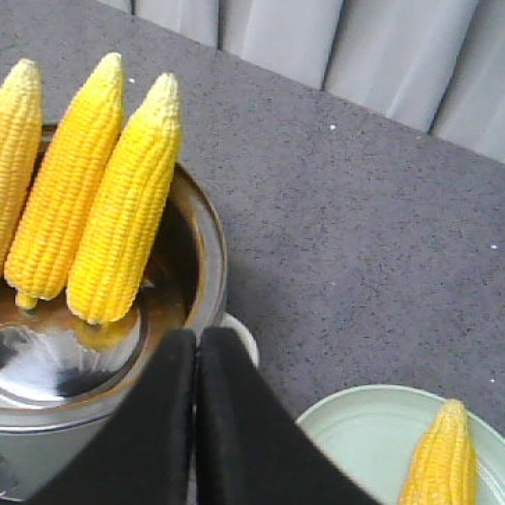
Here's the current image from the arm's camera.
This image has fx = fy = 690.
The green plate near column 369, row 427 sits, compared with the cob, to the right in the photo.
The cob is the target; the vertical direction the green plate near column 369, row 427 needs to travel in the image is up.
